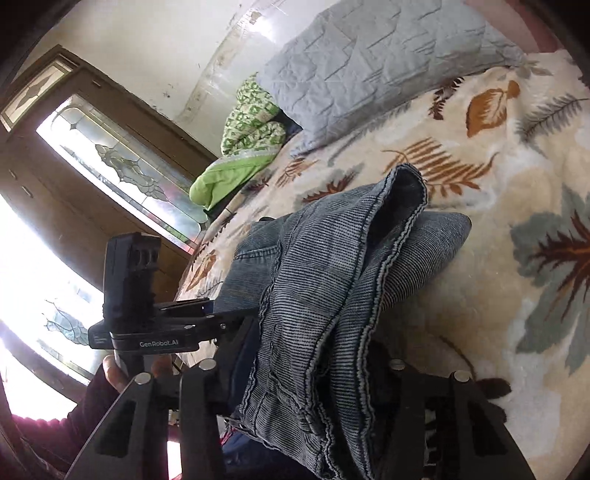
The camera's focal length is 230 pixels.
The depth of pixel column 402, row 263 is 9.7 cm.
Of pixel column 401, row 317 and pixel column 368, row 393, the one farther from the camera is pixel column 401, row 317.
Pixel column 415, row 391 sits 6.0 cm from the camera.
